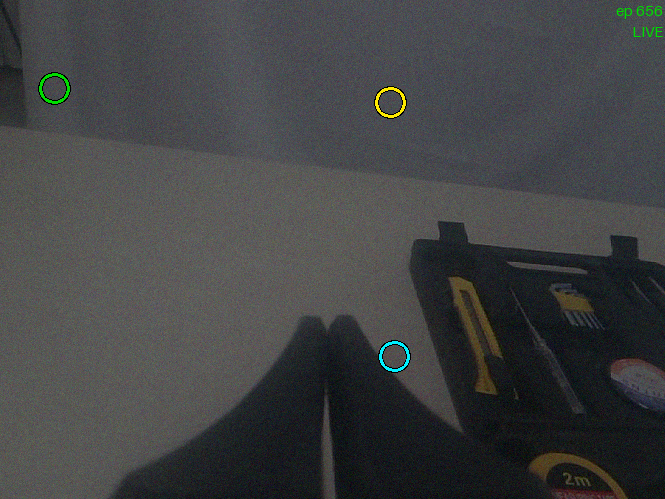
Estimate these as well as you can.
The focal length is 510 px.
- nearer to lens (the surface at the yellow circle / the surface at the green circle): surface at the green circle
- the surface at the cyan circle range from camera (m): 0.393
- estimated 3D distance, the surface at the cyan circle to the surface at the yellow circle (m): 0.774
